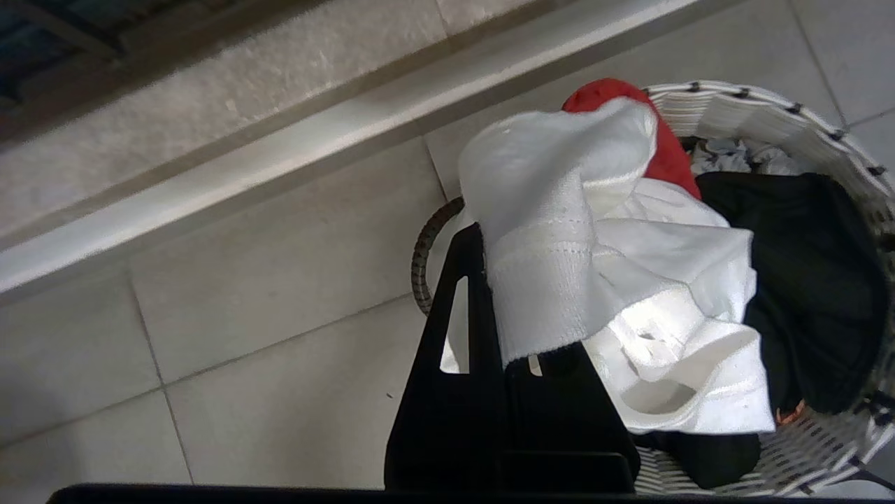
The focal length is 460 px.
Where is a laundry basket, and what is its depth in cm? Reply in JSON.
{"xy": [819, 449], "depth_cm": 37.4}
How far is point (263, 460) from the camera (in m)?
0.788
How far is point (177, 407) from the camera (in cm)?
81.4
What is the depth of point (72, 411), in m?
0.842
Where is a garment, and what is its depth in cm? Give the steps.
Pixel: (815, 312)
Edges: (773, 175), (850, 406)
Size in pixels = √((850 − 773)² + (406 − 175)²) = 243 px
Physical size ≈ 20.5 cm
Depth = focal length × physical size / size in pixels = 460 × 20.5 / 243 = 38.8 cm
